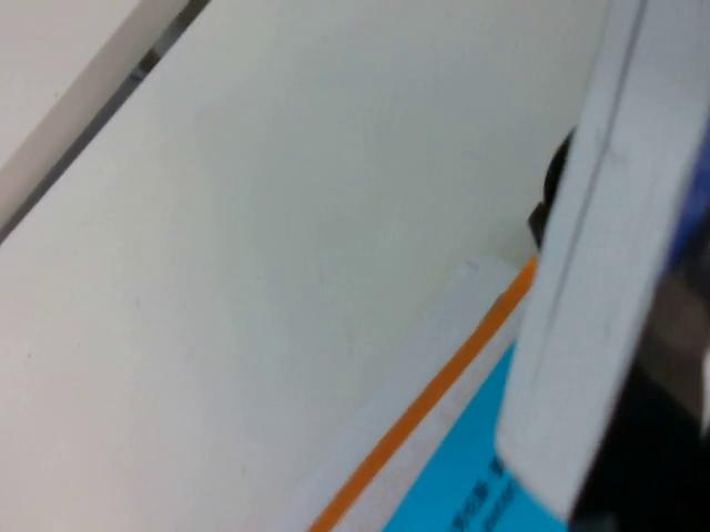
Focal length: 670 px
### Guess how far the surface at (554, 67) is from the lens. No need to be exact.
About 34 centimeters.

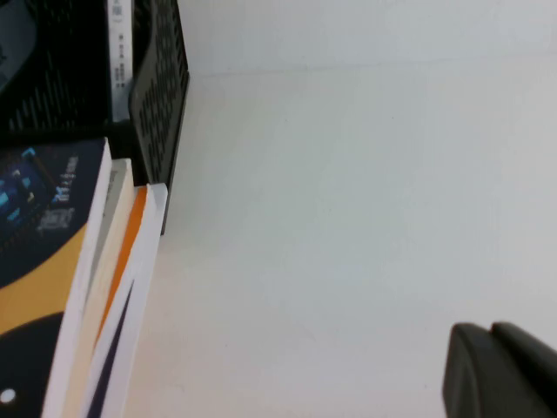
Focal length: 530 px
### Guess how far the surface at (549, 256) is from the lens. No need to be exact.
About 35 centimeters.

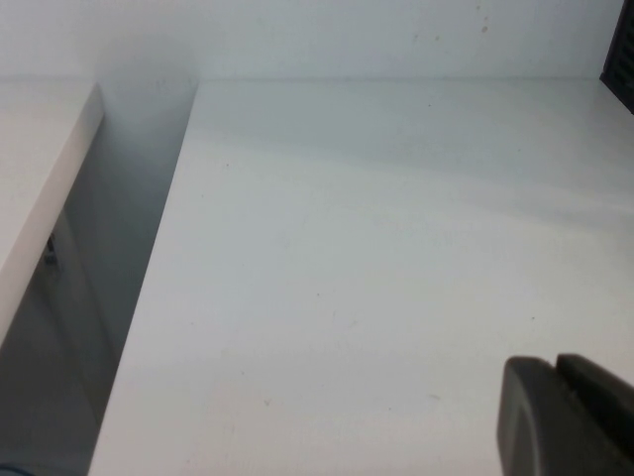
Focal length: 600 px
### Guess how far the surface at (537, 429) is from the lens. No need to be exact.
About 9 centimeters.

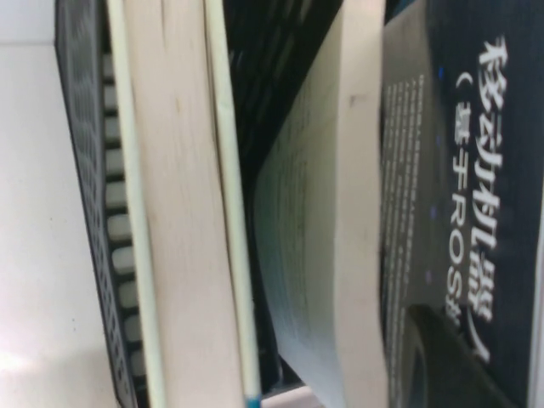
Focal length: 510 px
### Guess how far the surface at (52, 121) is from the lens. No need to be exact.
About 39 centimeters.

